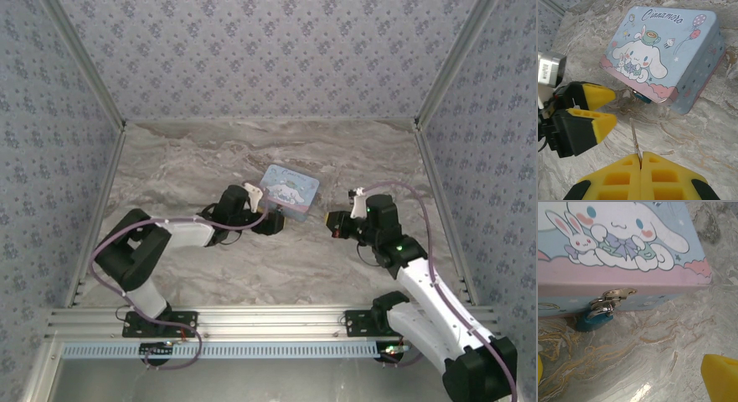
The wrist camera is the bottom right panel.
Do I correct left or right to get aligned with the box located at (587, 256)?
Left

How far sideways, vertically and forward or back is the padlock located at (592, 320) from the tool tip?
22mm left, then 5mm up, then 38mm forward

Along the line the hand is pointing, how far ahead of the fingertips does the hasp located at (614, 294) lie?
Around 23mm

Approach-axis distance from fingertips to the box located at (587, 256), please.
Around 16mm

